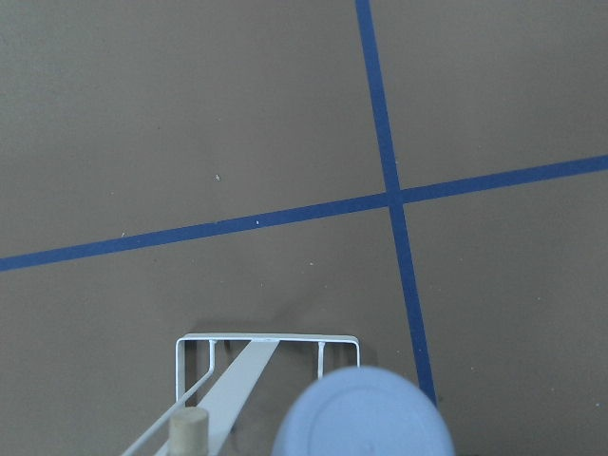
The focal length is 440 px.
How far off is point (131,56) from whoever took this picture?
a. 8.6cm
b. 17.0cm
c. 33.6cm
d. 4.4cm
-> c.
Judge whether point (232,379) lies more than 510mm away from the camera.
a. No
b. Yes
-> a.
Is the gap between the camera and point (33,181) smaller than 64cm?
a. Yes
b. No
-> a.
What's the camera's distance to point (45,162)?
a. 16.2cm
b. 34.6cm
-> b.
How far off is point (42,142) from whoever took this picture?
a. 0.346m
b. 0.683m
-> a.
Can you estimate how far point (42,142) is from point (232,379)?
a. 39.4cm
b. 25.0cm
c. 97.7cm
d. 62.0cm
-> b.
